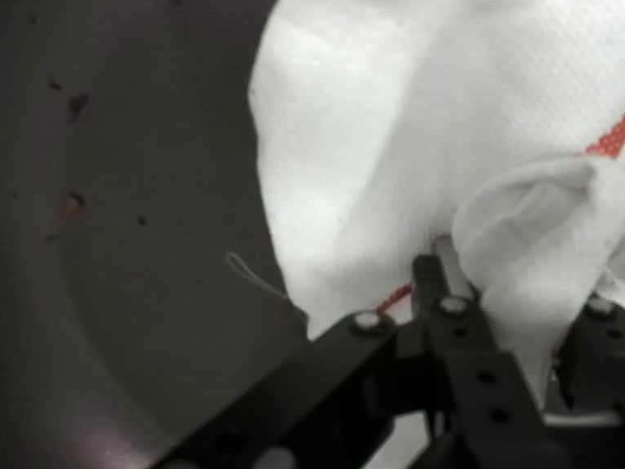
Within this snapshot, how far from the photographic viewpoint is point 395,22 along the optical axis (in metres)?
0.144

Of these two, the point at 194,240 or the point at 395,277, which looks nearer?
the point at 395,277

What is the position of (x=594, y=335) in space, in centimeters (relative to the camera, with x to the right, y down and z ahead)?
(5.7, 2.0, 11.5)

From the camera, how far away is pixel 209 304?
0.682ft

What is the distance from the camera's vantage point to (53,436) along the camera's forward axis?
0.216m

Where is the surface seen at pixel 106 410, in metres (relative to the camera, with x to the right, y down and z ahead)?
(-0.072, 0.062, 0.224)

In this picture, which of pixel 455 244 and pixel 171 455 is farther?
pixel 455 244

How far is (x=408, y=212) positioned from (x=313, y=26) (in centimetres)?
5.3

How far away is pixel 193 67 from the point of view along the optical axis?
172mm

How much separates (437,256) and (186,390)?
0.384 ft

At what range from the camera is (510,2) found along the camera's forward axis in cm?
12.9

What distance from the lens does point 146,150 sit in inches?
7.27

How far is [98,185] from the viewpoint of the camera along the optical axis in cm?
19.1

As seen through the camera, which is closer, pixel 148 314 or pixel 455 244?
pixel 455 244

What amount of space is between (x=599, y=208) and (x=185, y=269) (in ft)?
0.433

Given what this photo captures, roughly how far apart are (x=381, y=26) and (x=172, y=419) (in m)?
0.163

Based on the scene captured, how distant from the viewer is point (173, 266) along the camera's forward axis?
0.202 metres

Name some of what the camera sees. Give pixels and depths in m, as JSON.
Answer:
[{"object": "white towel", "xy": [459, 84], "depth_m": 0.143}, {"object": "pan", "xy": [168, 311], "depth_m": 0.211}]
